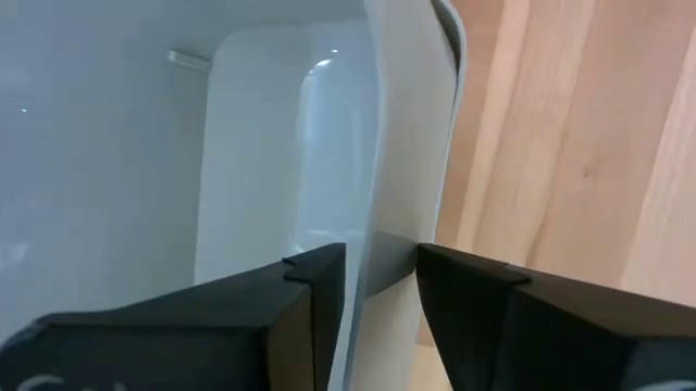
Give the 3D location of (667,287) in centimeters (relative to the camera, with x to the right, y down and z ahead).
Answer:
(17.0, 4.7, 18.8)

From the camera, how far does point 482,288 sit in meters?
0.071

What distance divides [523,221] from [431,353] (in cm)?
9.9

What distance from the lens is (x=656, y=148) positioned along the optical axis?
183mm

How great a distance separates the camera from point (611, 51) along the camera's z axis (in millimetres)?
184

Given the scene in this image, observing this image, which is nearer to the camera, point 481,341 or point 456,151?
point 481,341

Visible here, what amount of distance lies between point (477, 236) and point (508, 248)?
1.8 centimetres

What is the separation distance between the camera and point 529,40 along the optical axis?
19.3cm

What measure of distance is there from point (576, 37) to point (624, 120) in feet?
0.168

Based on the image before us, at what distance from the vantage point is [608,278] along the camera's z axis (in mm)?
194

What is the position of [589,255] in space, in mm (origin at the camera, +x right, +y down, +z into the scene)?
(134, 32, 195)

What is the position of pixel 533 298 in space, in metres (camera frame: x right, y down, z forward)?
(0.030, 0.016, 0.057)

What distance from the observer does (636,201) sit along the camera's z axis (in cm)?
18.8

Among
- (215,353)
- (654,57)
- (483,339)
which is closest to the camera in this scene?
(215,353)

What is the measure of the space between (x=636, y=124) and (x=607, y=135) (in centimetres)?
1.4

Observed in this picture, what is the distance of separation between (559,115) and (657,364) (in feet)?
0.603

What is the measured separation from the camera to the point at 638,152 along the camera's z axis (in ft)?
0.608

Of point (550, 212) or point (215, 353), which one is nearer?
point (215, 353)

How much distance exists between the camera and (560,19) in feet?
0.619

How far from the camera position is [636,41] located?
0.595 ft

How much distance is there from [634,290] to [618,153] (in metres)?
0.076

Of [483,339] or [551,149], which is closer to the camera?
[483,339]

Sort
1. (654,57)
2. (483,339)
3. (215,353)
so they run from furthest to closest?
(654,57) > (483,339) > (215,353)
